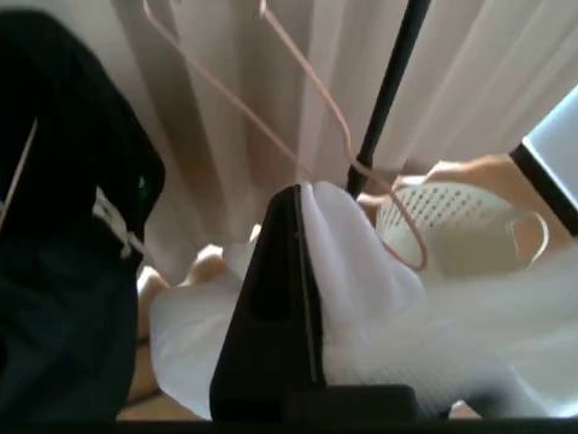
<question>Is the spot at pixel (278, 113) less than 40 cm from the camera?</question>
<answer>no</answer>
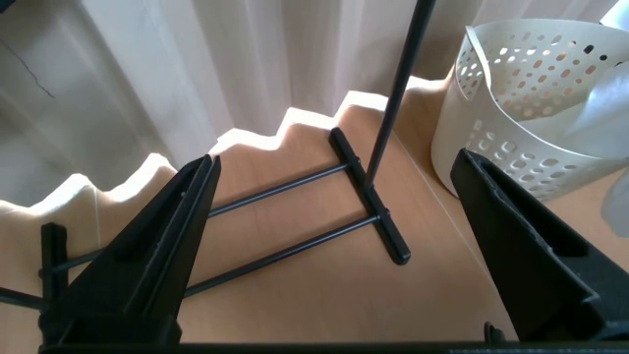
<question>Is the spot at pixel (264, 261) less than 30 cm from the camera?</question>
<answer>no</answer>
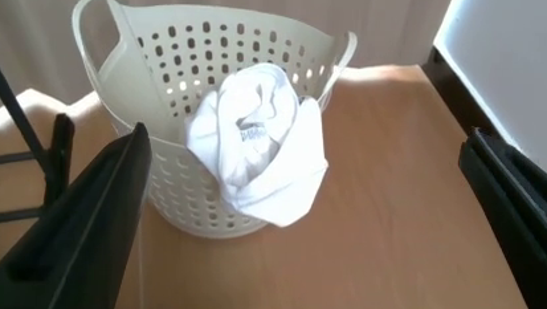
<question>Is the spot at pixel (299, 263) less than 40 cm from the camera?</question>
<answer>no</answer>
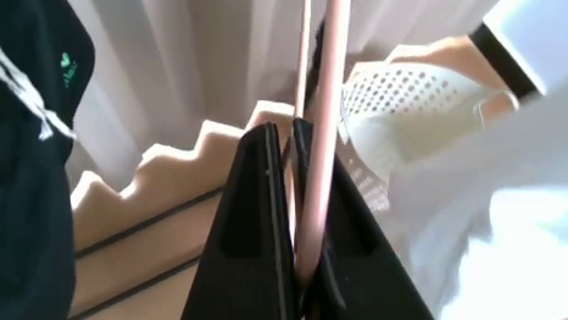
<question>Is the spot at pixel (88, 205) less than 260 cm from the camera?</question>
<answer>yes</answer>
